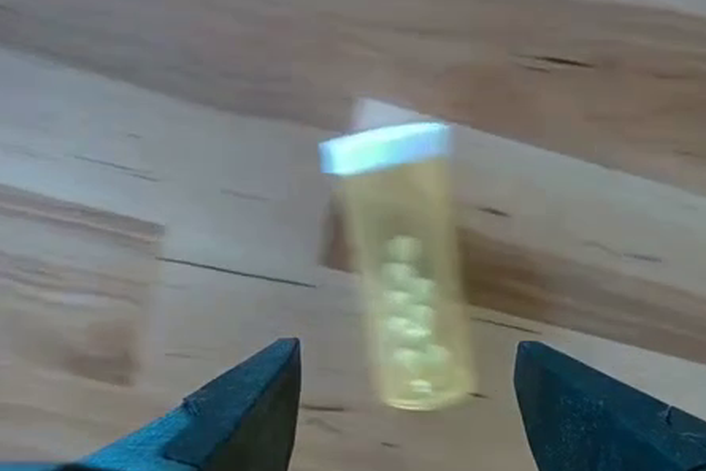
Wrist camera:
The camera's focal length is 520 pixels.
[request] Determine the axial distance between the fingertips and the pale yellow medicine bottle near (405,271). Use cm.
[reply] Close to 2.4 cm.
